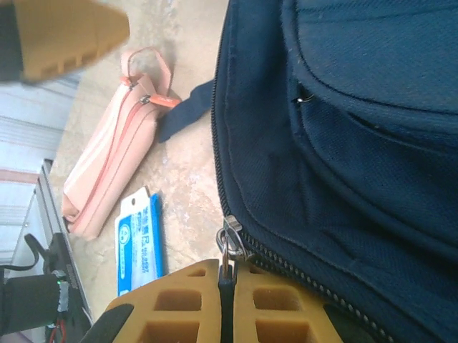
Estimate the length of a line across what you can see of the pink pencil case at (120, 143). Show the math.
True size ≈ 22.6 cm
Edges: (79, 236), (161, 55)
Size in pixels = √((161 − 79)² + (236 − 55)²) = 199 px
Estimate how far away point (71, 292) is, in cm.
35.3
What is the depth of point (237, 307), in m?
0.06
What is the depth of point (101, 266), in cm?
31.9
